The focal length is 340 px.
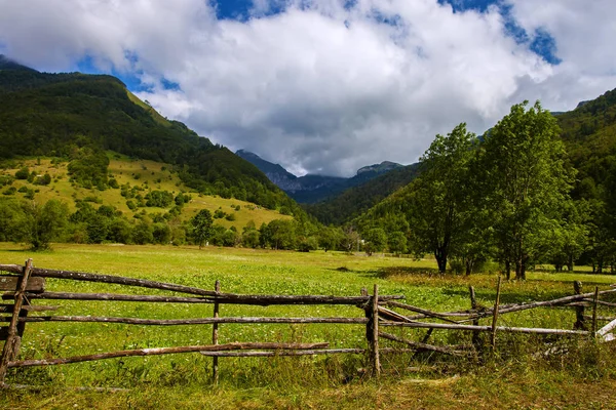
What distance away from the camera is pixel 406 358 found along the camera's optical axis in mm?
8961

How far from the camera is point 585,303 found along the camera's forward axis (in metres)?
11.5

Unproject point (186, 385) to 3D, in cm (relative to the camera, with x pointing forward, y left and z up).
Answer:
(782, 282, -420)

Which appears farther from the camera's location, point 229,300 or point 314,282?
point 314,282

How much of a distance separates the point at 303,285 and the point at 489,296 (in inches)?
600

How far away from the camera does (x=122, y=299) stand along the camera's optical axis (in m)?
8.06

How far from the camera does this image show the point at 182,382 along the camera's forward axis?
7.95 metres

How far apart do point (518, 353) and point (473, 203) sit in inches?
1257

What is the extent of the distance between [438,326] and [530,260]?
1494 inches

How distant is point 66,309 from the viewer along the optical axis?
1689 centimetres

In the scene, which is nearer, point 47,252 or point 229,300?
point 229,300

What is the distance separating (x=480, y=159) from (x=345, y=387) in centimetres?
3679

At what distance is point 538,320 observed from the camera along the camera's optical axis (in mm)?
13359

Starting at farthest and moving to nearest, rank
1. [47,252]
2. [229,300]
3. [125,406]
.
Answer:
1. [47,252]
2. [229,300]
3. [125,406]

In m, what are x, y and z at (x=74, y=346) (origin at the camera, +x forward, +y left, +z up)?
(11.26, 7.80, -4.75)

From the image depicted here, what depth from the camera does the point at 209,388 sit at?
7.70 metres

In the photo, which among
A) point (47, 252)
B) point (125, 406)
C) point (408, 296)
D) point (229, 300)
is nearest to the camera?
point (125, 406)

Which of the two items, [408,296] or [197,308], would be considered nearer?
[197,308]

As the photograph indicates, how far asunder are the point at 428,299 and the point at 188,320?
19.0m

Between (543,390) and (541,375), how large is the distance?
91 centimetres

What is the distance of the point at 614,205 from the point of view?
32.2 meters

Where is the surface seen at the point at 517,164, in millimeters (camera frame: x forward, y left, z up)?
(35094, -21863, 4223)

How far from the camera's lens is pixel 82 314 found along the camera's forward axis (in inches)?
618
